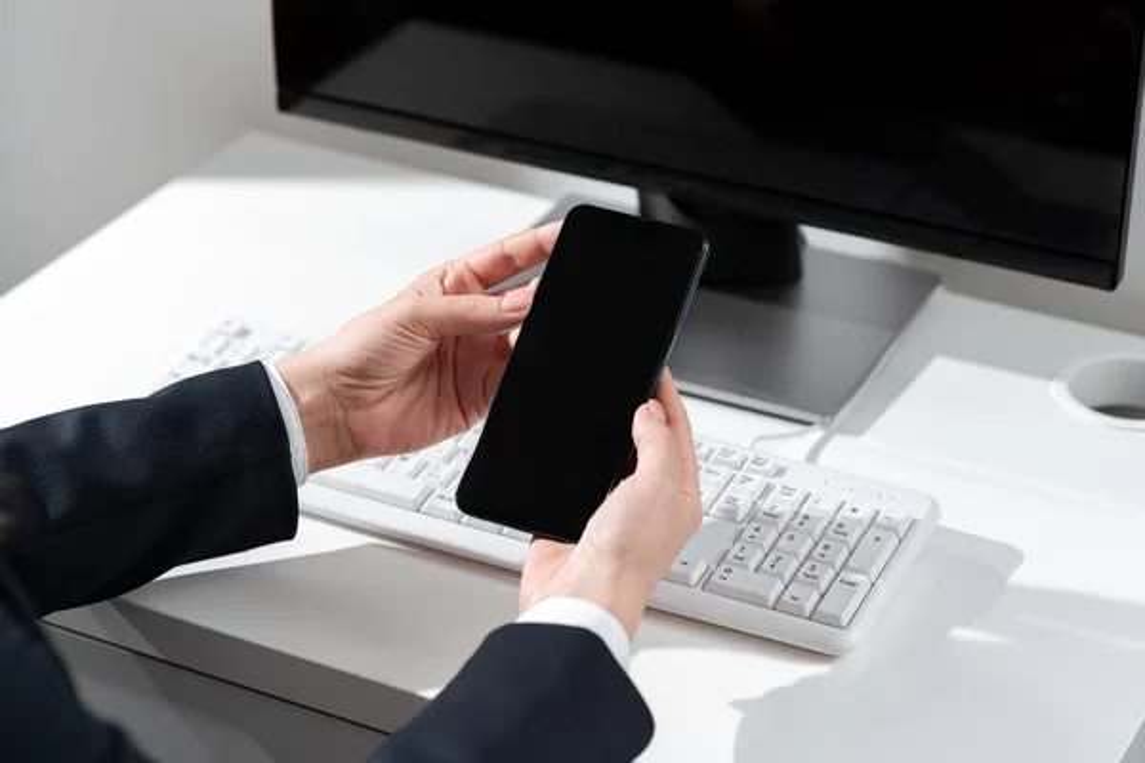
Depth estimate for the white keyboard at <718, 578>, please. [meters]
1.39 m
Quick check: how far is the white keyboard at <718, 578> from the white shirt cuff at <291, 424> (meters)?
0.24 m
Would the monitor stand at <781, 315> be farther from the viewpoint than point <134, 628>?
yes
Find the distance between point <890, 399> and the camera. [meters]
1.58 m
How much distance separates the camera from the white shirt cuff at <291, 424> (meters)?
1.43 m
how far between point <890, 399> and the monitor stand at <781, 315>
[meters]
0.10 m
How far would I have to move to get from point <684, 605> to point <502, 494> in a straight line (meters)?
0.11 m
